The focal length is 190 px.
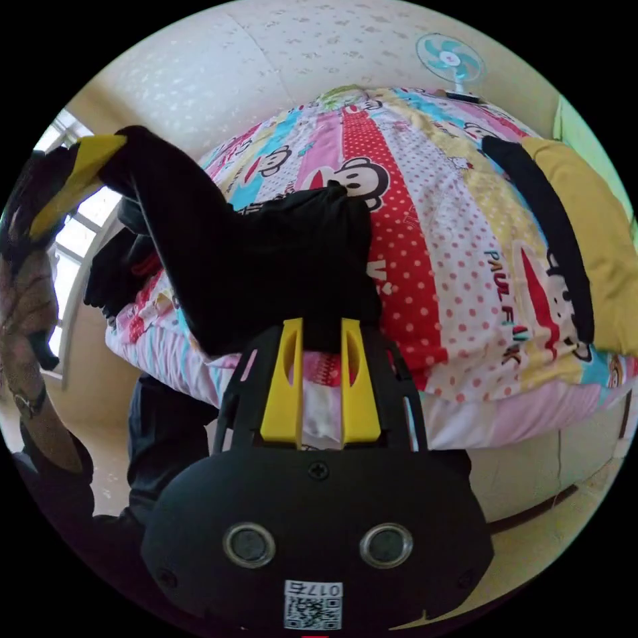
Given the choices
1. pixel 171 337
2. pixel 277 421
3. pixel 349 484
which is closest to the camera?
pixel 349 484

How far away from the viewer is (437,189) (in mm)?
220

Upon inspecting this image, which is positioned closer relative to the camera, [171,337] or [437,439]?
[437,439]

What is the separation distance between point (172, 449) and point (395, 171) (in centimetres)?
72.4

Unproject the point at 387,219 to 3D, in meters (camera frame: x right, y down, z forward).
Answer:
(0.092, -0.134, 0.223)

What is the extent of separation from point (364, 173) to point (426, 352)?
1.060 feet

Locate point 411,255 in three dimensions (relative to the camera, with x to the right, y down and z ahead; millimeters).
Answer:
(104, -72, 190)

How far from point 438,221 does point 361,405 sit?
9.99 inches

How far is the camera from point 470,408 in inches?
4.90

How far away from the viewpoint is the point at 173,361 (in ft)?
0.895

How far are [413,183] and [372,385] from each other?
323 mm

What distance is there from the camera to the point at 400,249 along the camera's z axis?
19.8 centimetres

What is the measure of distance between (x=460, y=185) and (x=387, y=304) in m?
0.264

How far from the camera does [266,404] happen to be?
67 mm

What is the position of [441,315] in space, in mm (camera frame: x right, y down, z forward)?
(117, -4, 158)

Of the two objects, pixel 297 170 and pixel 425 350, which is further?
pixel 297 170

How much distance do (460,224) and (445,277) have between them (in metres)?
0.097

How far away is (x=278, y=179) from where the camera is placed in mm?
381

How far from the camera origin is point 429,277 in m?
0.175

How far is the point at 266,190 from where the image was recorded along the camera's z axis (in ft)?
1.232

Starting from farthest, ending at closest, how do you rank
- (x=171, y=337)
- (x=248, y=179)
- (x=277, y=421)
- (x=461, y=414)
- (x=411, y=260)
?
(x=248, y=179) > (x=171, y=337) > (x=411, y=260) > (x=461, y=414) > (x=277, y=421)

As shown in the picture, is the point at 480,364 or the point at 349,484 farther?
the point at 480,364

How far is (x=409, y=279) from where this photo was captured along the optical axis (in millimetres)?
181
